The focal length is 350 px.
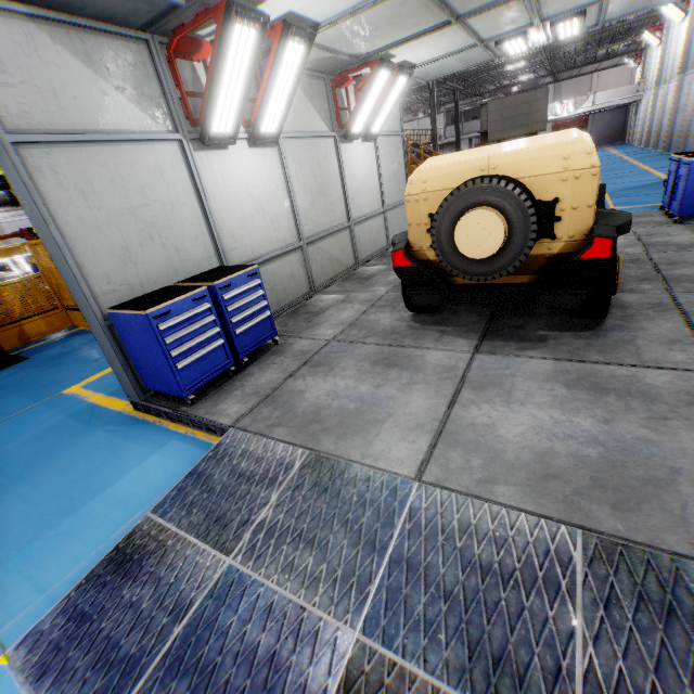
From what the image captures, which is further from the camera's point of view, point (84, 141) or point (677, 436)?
point (84, 141)

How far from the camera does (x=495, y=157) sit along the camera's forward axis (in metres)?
3.49

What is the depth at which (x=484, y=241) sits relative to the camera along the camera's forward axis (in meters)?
3.41

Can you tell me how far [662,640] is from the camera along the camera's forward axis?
158cm

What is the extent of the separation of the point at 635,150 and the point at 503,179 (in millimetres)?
37272

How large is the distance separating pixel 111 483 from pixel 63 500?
1.39ft

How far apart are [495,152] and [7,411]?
24.9 ft

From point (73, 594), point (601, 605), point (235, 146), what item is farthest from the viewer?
point (235, 146)

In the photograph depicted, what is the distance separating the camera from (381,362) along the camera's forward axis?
4207mm

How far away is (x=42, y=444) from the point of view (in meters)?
4.32

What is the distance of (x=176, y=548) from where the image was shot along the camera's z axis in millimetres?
2533

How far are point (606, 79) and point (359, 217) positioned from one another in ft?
171

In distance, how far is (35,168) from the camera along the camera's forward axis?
11.2 feet

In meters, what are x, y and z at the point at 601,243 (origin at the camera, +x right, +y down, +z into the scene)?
(2.41, -0.98, 3.29)

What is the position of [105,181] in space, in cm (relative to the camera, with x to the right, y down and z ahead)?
(-274, -188, 394)

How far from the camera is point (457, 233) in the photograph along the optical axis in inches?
138

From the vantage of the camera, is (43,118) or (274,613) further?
(43,118)

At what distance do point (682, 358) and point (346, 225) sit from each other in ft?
21.6

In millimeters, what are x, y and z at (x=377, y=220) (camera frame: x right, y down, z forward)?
(861, -3521, 9672)

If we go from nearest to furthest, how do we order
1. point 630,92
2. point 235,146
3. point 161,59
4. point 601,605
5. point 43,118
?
point 601,605, point 43,118, point 161,59, point 235,146, point 630,92

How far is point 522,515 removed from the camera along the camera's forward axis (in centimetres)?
218

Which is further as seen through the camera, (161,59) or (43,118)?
(161,59)

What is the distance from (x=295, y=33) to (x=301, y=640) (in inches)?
253
